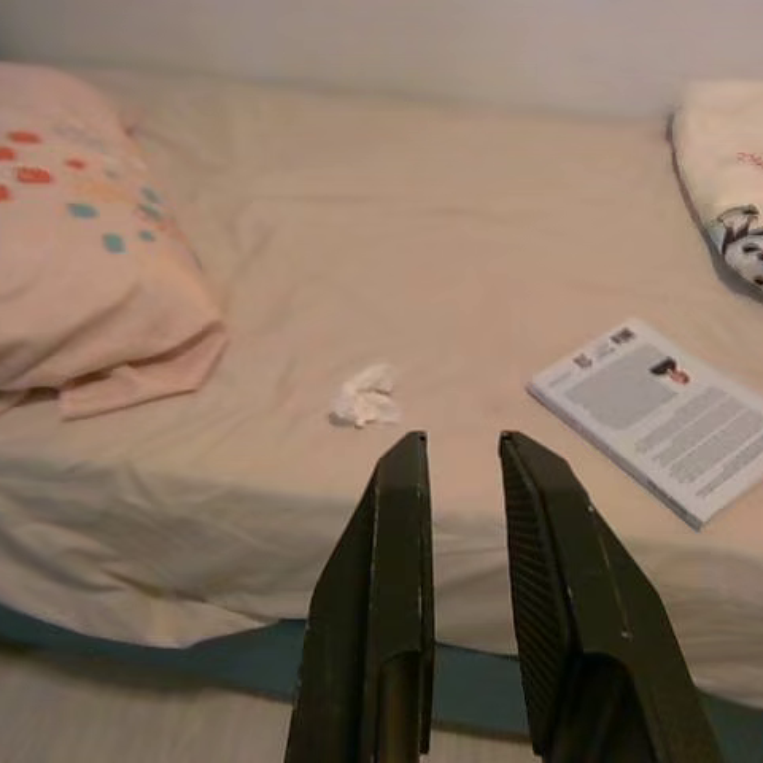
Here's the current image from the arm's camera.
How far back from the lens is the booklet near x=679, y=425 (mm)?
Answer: Approximately 554mm
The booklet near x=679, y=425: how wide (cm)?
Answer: Approximately 19.3cm
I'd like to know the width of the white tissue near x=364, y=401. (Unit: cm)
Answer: Approximately 5.1cm
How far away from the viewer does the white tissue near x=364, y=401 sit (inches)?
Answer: Approximately 22.7in
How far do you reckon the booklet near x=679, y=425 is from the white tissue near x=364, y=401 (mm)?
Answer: Approximately 273mm
